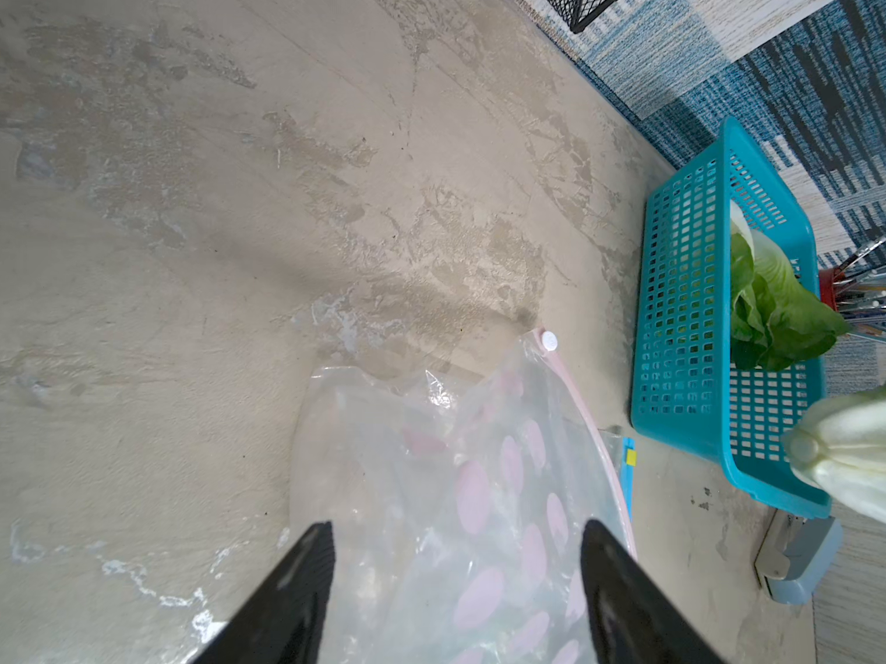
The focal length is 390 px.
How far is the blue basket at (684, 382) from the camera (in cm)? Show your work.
Real span ~ 31.5 cm
Edge pixels: (715, 141), (731, 483)
Apparent span = sqrt((731 - 715)**2 + (483 - 141)**2) = 342 px
Distance from the camera = focal length * real span / apparent span = 390 * 31.5 / 342 = 35.9 cm
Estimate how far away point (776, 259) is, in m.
0.454
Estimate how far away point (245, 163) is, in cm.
23.1
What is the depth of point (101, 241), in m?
0.190
